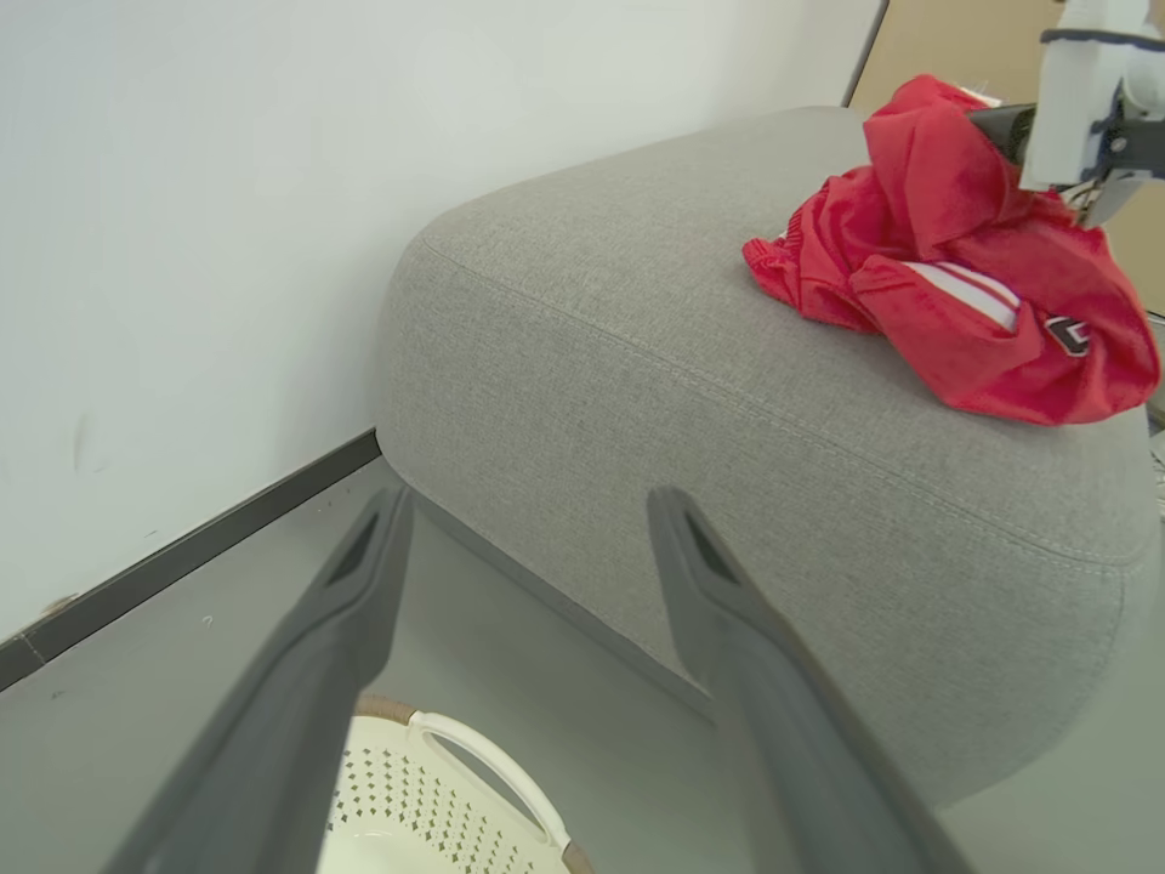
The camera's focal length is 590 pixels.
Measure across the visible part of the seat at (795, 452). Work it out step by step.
Real span ≈ 50.8 cm
Edge pixels: (511, 187), (1076, 714)
Span in pixels = √((1076 − 511)² + (714 − 187)²) = 773 px
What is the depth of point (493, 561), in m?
0.62
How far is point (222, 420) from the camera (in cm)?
52.6
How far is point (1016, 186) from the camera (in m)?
0.27
